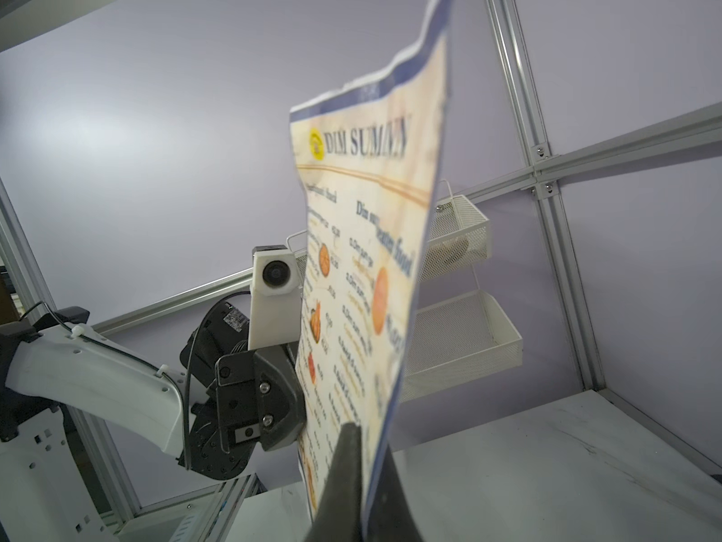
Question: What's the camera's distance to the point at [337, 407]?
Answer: ~0.111 m

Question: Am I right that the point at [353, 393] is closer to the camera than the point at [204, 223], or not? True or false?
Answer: True

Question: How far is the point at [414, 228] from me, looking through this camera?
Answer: ~0.062 m

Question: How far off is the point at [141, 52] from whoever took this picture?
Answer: ~0.560 m

